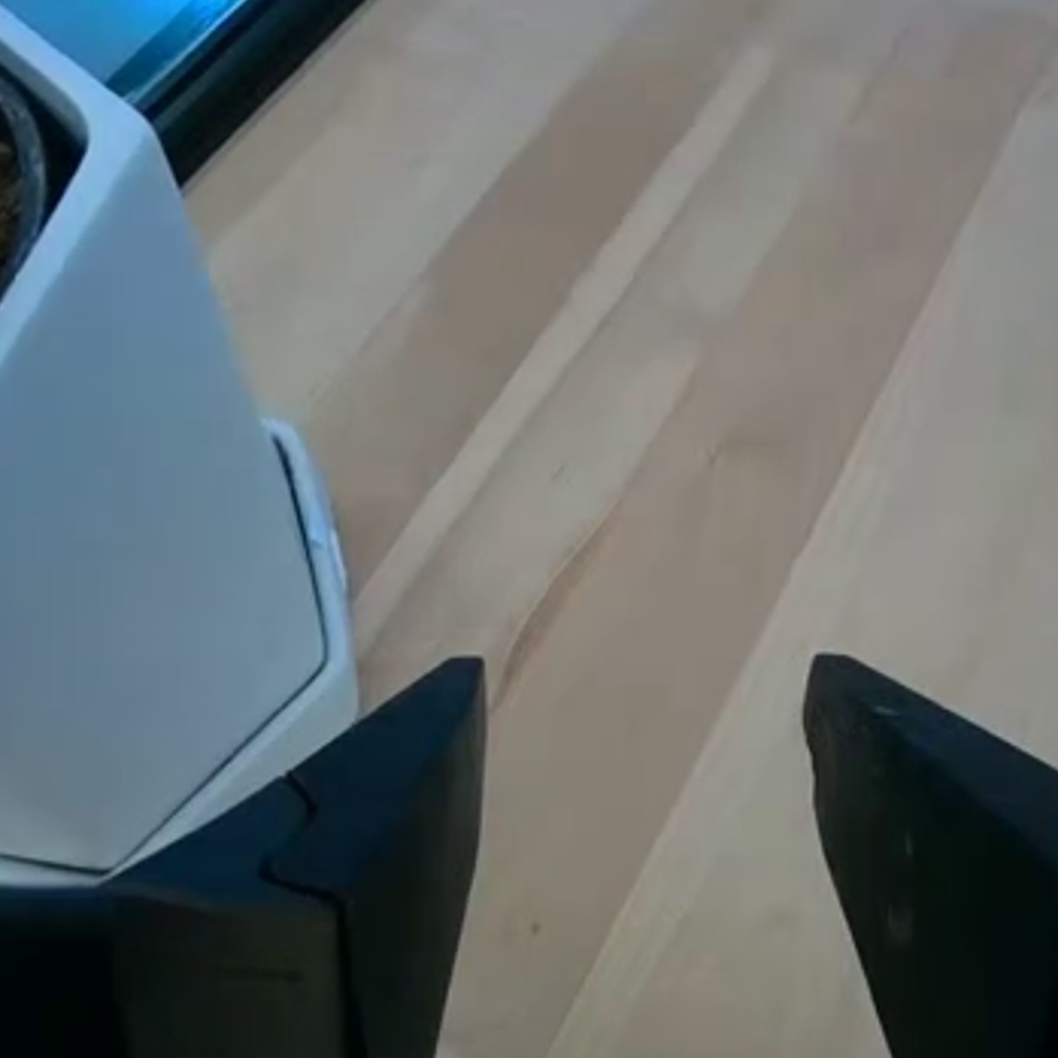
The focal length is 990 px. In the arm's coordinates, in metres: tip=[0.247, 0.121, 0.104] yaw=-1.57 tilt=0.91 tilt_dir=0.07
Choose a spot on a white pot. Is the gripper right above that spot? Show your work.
White pot: at (46, 662)
Spot straight below the gripper: (653, 916)
Gap right in the picture ≈ -0.083 m
Gap up in the picture ≈ 0.015 m
Picture right, in the arm's axes = (cos(yaw), sin(yaw)) = (cos(-1.57), sin(-1.57)) = (0.001, -1.000)
Picture up, in the arm's axes = (-sin(yaw), cos(yaw)) = (1.000, 0.001)
Move = gap right · picture right + gap up · picture up = -0.083 · (0.001, -1.000) + 0.015 · (1.000, 0.001) = (0.015, 0.083) m
Goal = tip + move = (0.247, 0.121) + (0.015, 0.083) = (0.262, 0.204) m
Distance to move = √(0.015² + 0.083²) = 0.084 m
Lined up (within 0.02 m)? 0.084 ≥ 0.02, so no
